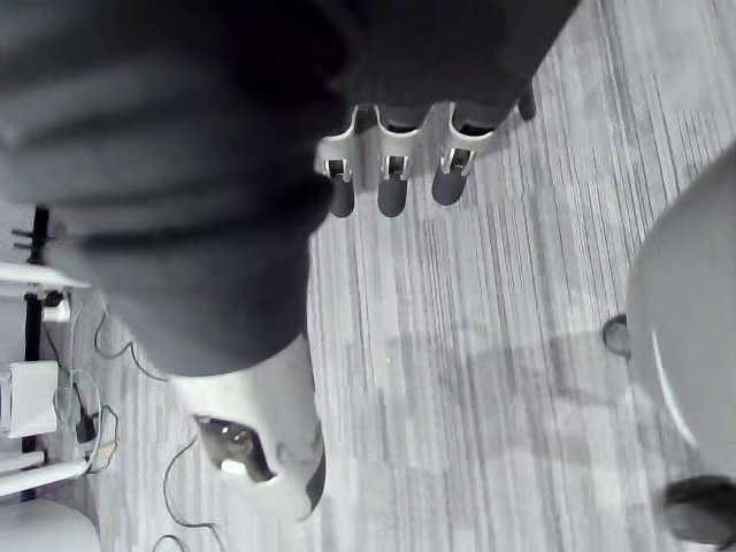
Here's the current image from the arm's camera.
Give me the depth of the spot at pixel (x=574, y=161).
About 23.5 in
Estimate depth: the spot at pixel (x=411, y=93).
About 2.7 in
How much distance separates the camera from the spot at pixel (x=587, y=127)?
About 23.5 in
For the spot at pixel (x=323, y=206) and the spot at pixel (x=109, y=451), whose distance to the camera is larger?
The spot at pixel (x=109, y=451)
